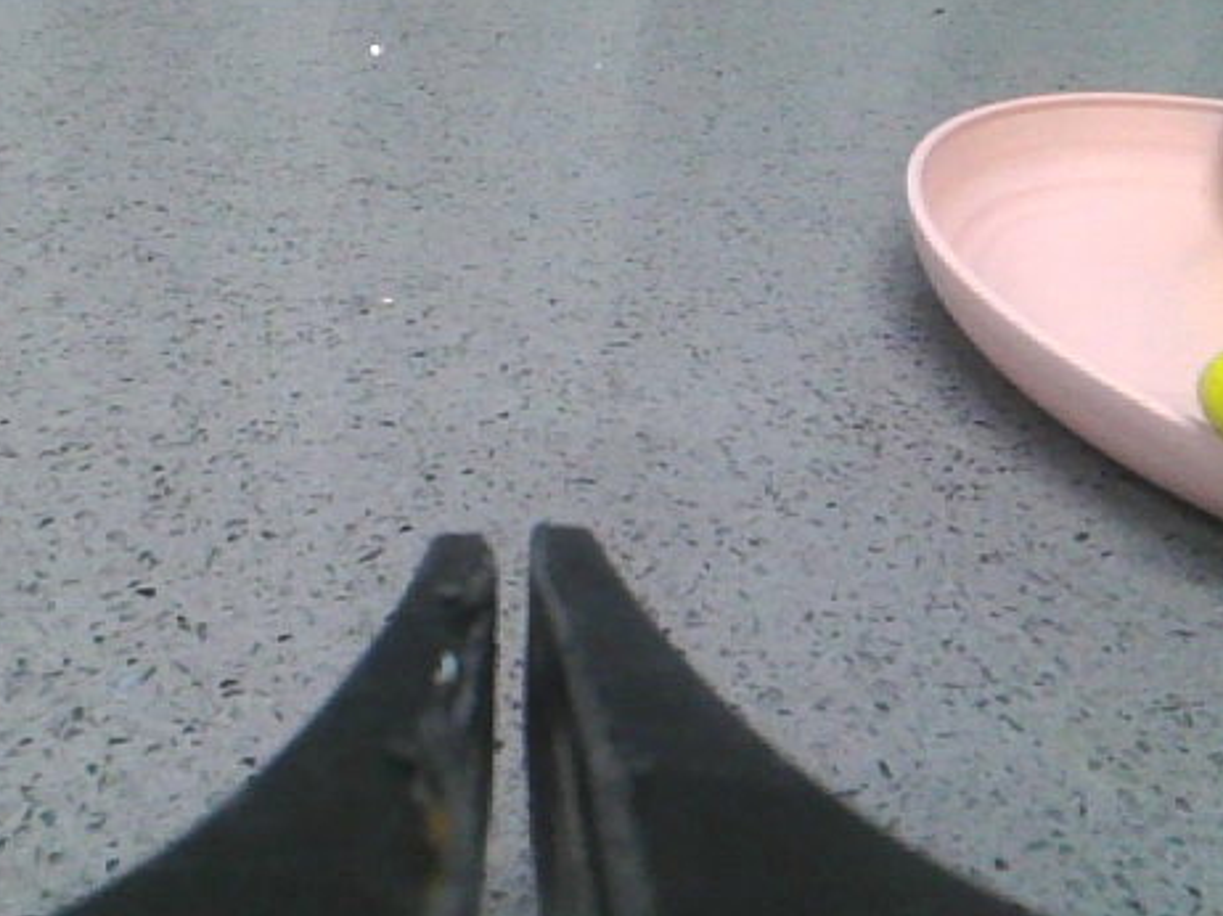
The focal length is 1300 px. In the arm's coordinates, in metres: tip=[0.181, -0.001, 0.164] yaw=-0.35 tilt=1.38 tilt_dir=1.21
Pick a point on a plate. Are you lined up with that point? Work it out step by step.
Plate: at (1094, 247)
Where the gripper would land if it went straight down: below the picture
Error right in the picture ≈ 0.155 m
Error up in the picture ≈ 0.208 m
Picture right, in the arm's axes = (cos(yaw), sin(yaw)) = (cos(-0.35), sin(-0.35)) = (0.939, -0.343)
Picture up, in the arm's axes = (-sin(yaw), cos(yaw)) = (0.343, 0.939)
Move = error right × picture right + error up × picture up = 0.155 × (0.939, -0.343) + 0.208 × (0.343, 0.939) = (0.217, 0.142) m
Target = tip + move = (0.181, -0.001) + (0.217, 0.142) = (0.398, 0.141) m
Distance to move = √(0.217² + 0.142²) = 0.259 m
Lined up (within 0.02 m)? 0.259 ≥ 0.02, so no
